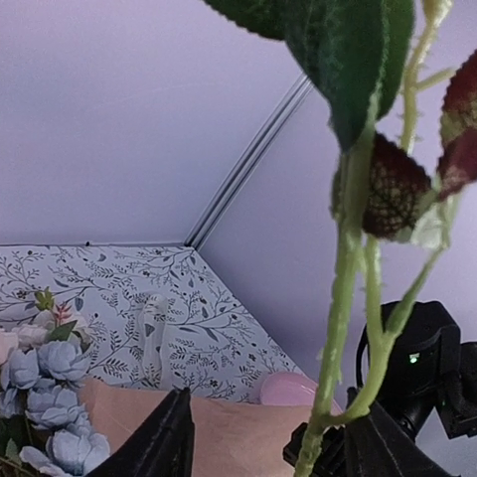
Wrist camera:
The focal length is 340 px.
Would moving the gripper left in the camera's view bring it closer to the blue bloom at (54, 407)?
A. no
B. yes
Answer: B
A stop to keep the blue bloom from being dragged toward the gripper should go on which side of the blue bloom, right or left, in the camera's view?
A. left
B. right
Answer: B
